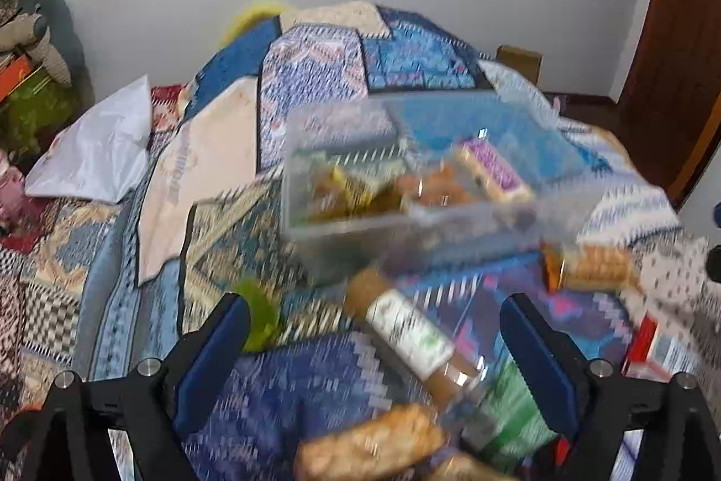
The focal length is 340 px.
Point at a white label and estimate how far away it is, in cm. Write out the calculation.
Pixel: (392, 317)
Edges: (392, 349), (425, 316)
Size in pixels = √((425 − 392)² + (349 − 316)²) = 47 px
Real size ≈ 2.9 cm
Depth = focal length × real size ÷ size in pixels = 340 × 2.9 ÷ 47 = 21.0 cm
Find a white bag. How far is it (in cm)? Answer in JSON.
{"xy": [98, 160], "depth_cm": 60.3}
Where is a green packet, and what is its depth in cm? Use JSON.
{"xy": [506, 429], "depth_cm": 14.9}
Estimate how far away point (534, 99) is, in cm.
57.1
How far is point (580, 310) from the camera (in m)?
0.234
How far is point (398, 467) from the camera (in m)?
0.131
